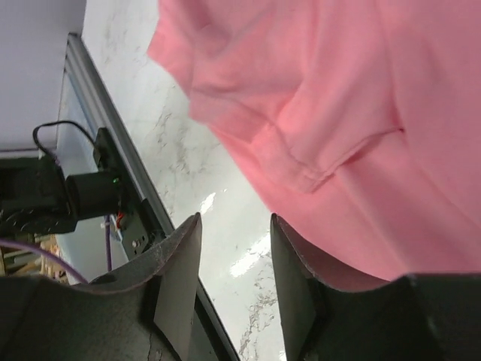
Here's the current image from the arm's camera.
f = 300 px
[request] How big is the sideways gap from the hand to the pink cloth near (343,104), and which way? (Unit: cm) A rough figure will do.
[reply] 6 to the right
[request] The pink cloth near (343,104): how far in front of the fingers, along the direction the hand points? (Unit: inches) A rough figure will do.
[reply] 2
